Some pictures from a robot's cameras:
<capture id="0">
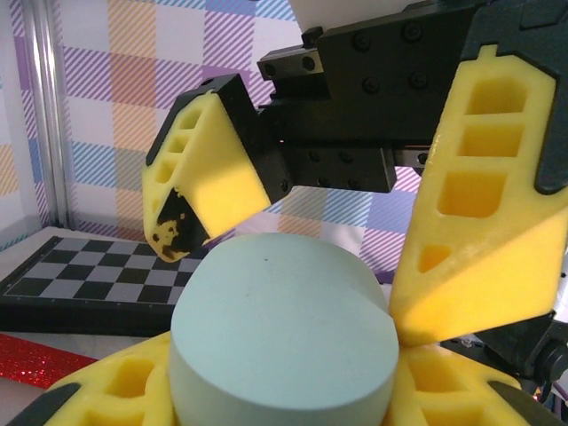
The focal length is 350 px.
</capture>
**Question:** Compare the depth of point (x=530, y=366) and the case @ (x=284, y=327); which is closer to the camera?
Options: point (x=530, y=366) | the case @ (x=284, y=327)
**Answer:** the case @ (x=284, y=327)

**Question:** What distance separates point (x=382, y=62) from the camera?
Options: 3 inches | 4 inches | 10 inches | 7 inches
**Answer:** 4 inches

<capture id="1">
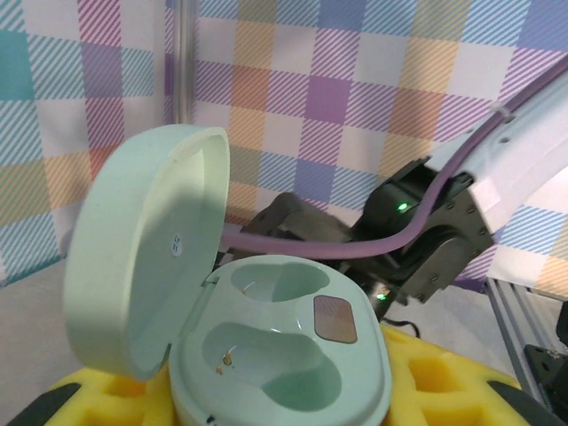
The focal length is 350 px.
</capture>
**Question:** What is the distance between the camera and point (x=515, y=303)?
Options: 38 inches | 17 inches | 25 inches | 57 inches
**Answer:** 25 inches

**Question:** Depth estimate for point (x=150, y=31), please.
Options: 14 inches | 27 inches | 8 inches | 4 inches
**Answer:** 27 inches

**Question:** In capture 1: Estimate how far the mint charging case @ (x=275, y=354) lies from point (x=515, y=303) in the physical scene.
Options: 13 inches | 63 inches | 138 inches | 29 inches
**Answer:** 29 inches

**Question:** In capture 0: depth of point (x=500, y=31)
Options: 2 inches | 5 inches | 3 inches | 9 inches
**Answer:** 3 inches

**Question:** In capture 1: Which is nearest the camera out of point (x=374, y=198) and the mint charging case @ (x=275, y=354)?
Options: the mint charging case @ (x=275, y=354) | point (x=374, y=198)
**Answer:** the mint charging case @ (x=275, y=354)

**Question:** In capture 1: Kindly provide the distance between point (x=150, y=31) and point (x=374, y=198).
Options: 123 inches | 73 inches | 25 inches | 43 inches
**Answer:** 25 inches

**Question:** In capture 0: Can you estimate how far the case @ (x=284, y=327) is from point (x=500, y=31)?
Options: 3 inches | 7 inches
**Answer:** 3 inches

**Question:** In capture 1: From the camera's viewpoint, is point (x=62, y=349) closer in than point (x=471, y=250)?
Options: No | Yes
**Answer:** No

